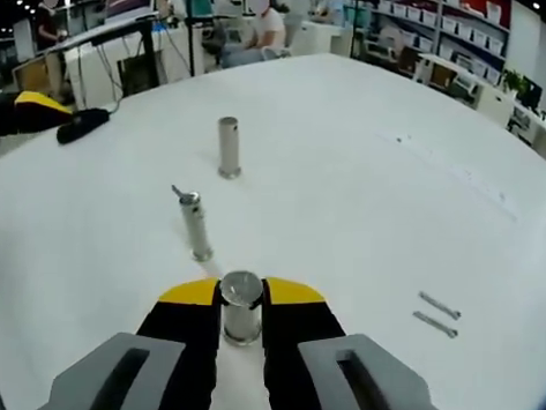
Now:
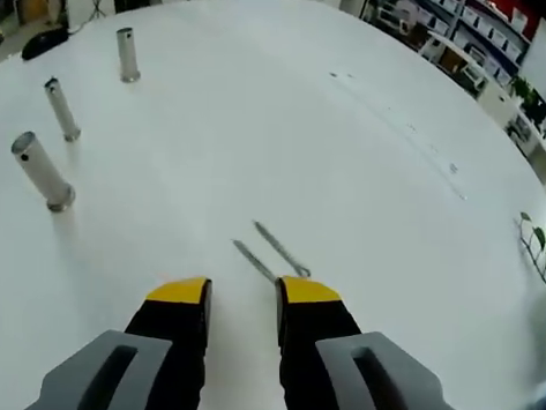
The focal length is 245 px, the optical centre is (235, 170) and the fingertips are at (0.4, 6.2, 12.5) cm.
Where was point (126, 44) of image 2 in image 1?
[230, 137]
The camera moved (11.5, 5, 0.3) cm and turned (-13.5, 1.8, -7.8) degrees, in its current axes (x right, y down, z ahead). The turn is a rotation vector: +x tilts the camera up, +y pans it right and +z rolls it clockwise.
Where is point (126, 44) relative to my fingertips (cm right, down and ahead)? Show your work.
Same point in image 1: (230, 137)
Lens distortion: too large to triangulate
Depth ≈ 22.5 cm
Right of the camera ≈ -12.0 cm
Down from the camera ≈ -13.9 cm
From the fingertips = (right, down, depth) - fingertips = (-12.0, -13.9, 22.5) - (0.4, 6.2, 12.5) = (-12.4, -20.1, 10.0) cm
Between the fingers? no
